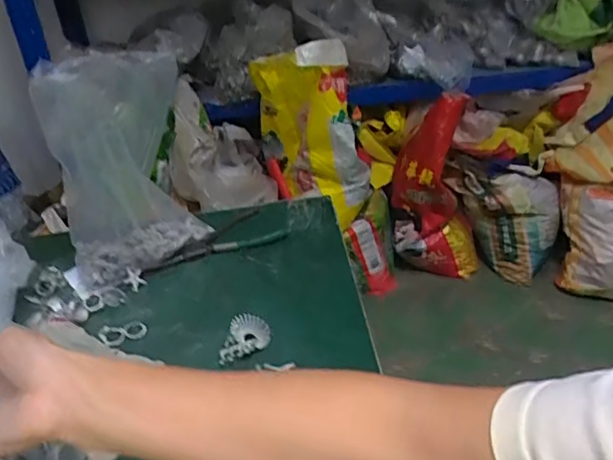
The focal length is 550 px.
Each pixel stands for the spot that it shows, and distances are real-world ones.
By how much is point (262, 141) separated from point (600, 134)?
1021 mm

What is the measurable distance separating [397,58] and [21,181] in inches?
56.75

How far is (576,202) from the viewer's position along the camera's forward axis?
1672 mm

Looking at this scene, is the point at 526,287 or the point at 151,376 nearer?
the point at 151,376

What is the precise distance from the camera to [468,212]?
179.6 cm

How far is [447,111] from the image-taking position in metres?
1.75

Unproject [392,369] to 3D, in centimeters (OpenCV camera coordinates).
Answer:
(21.8, 35.3, 139.6)

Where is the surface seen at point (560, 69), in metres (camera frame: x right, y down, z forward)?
(0.781, -0.495, 1.692)

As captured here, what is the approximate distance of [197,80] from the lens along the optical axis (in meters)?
1.79

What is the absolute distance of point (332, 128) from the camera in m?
1.55

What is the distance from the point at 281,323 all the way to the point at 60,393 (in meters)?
0.30

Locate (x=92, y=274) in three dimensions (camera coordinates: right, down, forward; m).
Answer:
(-0.252, 0.052, 0.648)

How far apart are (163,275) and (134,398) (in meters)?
0.35

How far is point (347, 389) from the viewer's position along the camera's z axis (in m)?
0.33

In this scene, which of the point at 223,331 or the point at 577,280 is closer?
the point at 223,331

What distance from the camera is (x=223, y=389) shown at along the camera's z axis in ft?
1.11

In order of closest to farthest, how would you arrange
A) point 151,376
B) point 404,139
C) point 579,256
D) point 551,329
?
point 151,376 → point 551,329 → point 579,256 → point 404,139

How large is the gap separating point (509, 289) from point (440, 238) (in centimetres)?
27.8

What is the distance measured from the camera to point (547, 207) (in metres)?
1.73

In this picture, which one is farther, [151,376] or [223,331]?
[223,331]

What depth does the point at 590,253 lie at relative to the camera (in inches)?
64.56

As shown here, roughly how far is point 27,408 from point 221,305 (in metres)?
0.29

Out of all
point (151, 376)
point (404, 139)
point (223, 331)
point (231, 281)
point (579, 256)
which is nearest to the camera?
point (151, 376)
